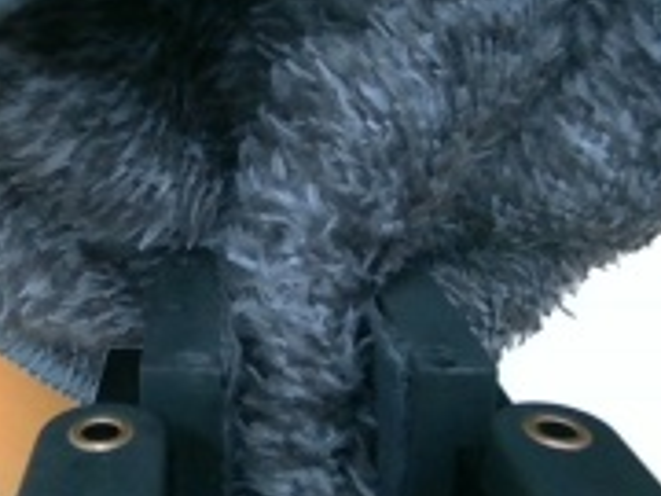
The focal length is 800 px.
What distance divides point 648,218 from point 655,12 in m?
0.024

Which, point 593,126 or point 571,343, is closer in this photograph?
point 593,126

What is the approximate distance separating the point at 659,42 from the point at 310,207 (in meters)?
0.042

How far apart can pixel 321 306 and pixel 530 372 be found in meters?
0.147

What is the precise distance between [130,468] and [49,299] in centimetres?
3.2

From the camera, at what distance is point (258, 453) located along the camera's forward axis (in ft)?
0.272

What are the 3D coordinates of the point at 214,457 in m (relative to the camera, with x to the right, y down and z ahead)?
(-0.011, 0.020, 0.075)

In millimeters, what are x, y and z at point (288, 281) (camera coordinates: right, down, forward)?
(-5, 4, 86)

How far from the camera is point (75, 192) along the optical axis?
0.086m

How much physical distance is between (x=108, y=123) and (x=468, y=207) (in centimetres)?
4.4

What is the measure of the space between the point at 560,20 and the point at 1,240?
0.066 meters

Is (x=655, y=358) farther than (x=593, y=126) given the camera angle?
Yes

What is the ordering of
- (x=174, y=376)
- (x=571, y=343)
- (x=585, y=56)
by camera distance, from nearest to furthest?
(x=174, y=376) < (x=585, y=56) < (x=571, y=343)

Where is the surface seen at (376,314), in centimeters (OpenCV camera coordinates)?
(0.5, 0.7, 8.7)

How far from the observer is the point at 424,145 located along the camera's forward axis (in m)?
0.087

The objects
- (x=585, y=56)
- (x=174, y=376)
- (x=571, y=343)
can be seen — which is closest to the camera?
(x=174, y=376)

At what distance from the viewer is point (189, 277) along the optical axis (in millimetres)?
90

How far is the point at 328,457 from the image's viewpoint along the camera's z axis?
8.4 cm

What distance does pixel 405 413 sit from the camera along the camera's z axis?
0.077 metres

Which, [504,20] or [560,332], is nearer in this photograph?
[504,20]

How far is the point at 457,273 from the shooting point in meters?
0.105

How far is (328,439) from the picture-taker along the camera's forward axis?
0.084 m

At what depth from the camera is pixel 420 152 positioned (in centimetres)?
8.7
